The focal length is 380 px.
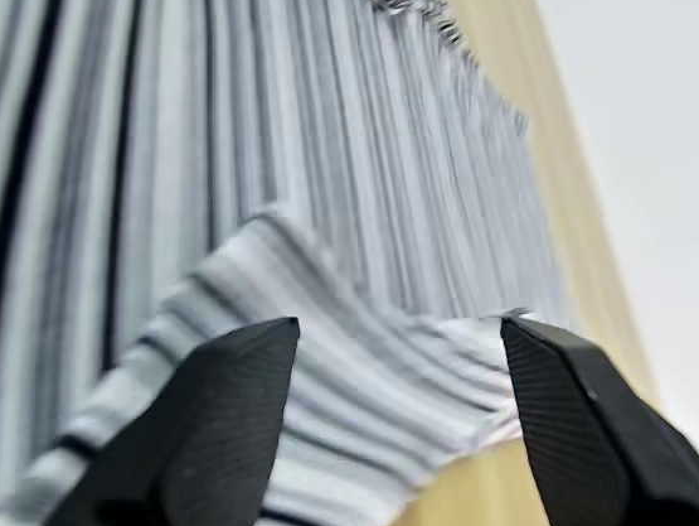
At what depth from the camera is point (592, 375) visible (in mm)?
62

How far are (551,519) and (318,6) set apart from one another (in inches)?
11.49

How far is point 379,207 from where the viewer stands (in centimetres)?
24.1

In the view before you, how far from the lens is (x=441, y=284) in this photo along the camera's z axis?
0.260m

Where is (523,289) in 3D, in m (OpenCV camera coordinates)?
(0.161, 0.025, 0.346)

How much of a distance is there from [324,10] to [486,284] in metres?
0.223

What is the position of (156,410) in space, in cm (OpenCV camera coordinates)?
(-3.0, 2.3, 6.0)

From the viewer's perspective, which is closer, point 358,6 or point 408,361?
point 408,361

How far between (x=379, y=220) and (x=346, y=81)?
94 mm

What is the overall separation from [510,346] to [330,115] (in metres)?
0.185

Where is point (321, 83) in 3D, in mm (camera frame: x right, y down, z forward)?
(-16, -105, 239)

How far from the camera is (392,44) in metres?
0.314

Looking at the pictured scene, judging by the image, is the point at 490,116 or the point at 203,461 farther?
the point at 490,116

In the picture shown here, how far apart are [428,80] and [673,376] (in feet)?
1.873

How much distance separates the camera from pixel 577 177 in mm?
600

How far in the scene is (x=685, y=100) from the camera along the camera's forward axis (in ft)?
1.925

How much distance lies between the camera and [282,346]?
0.302 feet

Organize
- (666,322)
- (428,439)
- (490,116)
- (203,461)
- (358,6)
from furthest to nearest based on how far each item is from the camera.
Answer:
(666,322) → (490,116) → (358,6) → (428,439) → (203,461)

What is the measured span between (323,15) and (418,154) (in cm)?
10.7

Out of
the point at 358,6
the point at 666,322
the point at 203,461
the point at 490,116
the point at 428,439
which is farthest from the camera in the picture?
the point at 666,322

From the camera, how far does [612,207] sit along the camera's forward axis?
0.641 m

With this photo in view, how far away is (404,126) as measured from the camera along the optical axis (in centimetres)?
29.1

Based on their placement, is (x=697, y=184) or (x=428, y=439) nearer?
(x=428, y=439)
